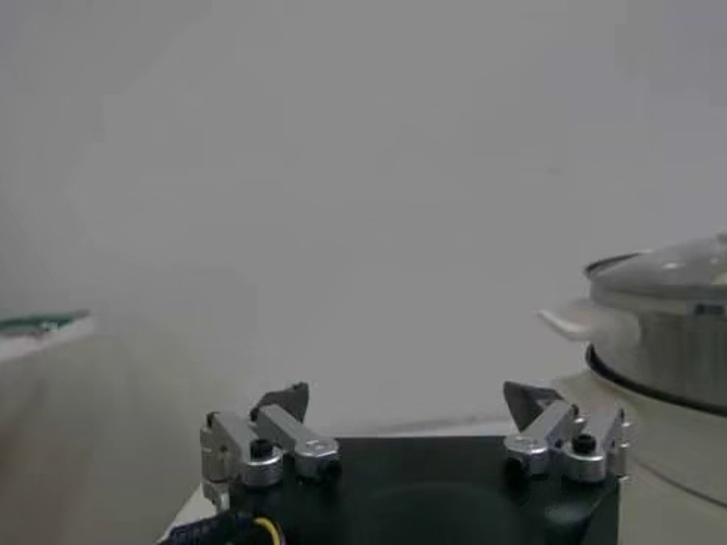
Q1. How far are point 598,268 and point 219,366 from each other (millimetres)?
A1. 497 millimetres.

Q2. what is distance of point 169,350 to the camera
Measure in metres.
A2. 0.671 metres.

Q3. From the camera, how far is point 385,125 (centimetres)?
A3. 62.8 centimetres.

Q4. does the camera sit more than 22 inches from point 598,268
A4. No.

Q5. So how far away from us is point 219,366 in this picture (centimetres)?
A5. 67.0 centimetres.

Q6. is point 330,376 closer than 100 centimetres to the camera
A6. Yes.

